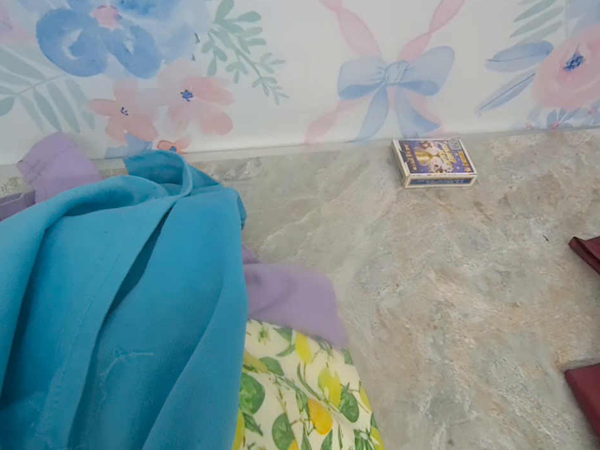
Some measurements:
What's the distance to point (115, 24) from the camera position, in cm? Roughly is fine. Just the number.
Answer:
40
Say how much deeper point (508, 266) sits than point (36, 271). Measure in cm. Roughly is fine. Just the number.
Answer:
22
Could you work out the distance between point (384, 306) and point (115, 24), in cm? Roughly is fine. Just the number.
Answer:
35
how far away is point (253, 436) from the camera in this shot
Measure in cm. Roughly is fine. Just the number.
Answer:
21
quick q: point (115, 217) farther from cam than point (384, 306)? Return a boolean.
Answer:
False
